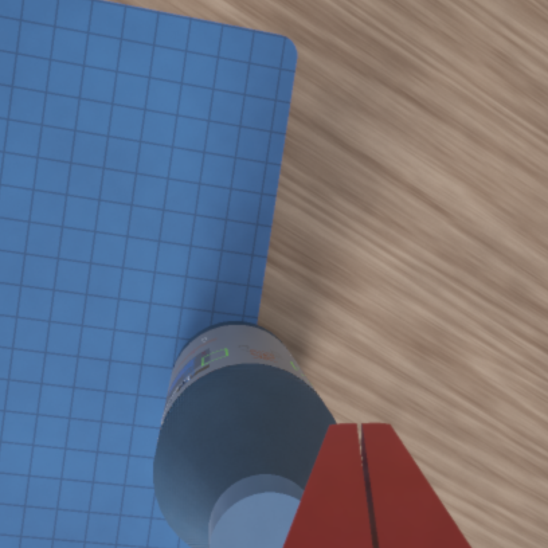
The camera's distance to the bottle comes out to 20.3 centimetres.
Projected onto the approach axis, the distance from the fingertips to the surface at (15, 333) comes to 17.3 centimetres.
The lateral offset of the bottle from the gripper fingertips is 2.8 centimetres left.
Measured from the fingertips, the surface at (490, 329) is 26.4 centimetres away.
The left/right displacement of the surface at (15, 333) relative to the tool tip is 15.3 centimetres left.
